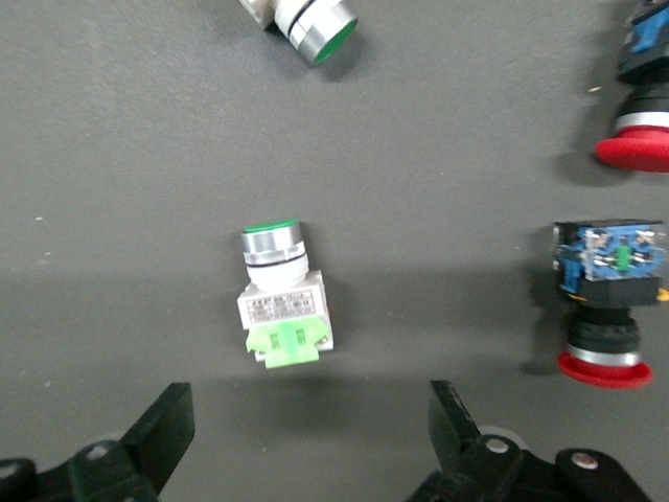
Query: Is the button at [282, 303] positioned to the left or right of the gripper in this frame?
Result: left
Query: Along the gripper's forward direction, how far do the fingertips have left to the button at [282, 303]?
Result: 0.6 in
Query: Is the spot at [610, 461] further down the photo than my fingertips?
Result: yes
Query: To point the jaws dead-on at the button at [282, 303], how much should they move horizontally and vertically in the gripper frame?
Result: left by 0.5 in, then up by 1.6 in
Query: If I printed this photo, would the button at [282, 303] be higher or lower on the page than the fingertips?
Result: higher
